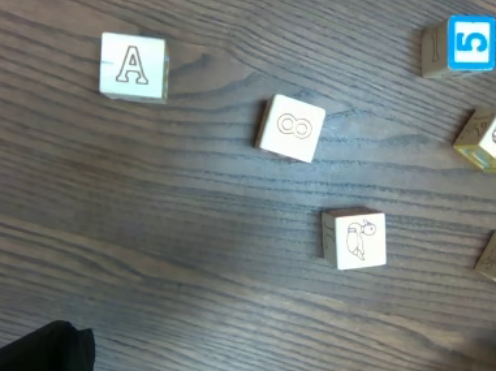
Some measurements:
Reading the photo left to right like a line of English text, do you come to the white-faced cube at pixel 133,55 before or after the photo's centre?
before
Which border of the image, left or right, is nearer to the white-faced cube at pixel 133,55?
left
